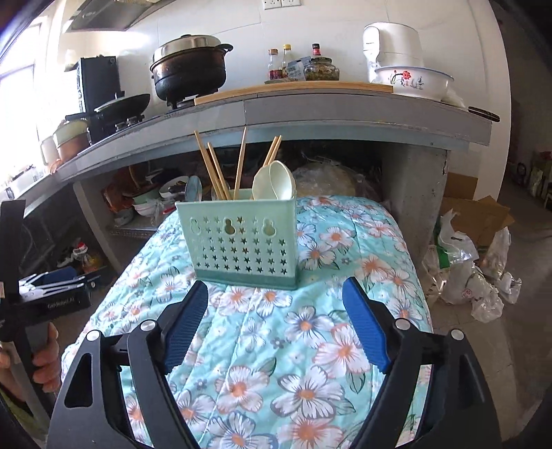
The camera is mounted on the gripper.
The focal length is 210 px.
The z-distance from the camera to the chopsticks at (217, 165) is 33.9 cm.
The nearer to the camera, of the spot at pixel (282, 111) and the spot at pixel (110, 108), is the spot at pixel (282, 111).
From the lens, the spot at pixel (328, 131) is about 41.7 cm away.
